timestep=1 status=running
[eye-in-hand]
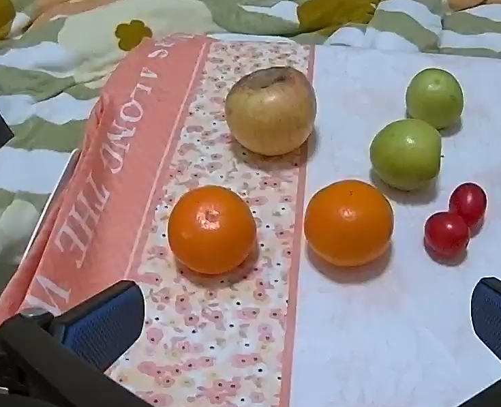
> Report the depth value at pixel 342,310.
314 mm.
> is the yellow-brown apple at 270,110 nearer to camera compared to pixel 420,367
no
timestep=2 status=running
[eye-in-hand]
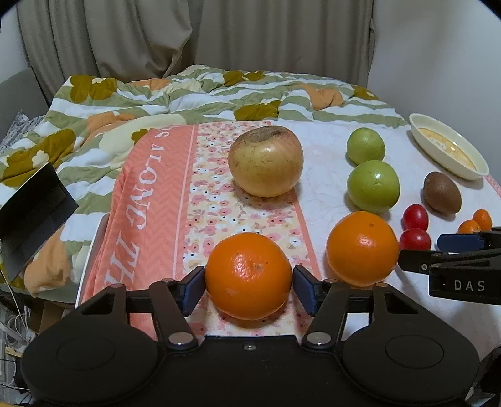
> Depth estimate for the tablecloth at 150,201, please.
Maybe 225 mm.
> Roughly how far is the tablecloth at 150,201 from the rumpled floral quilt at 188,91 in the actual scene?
approx 785 mm
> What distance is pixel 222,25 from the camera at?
Close to 975 mm.
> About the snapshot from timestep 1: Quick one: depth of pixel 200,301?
The camera is 325 mm from pixel 200,301.
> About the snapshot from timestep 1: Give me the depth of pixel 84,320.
I'd estimate 116 mm.
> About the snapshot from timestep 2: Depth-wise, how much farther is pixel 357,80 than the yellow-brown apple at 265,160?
Something like 1036 mm.
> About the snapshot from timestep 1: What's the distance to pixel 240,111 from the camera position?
Close to 373 mm.
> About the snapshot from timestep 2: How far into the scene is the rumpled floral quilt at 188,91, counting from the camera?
Somewhere near 818 mm.
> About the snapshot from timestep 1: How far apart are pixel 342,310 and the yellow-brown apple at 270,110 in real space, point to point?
Roughly 151 mm.
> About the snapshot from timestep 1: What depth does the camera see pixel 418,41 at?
I'd say 788 mm.
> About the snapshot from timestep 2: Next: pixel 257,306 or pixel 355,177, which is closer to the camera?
Pixel 257,306 is the nearer one.
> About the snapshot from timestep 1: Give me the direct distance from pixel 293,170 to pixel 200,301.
About 132 mm apart.
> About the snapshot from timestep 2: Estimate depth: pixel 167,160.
265 mm or so.
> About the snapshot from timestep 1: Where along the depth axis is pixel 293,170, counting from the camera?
397 mm or so.
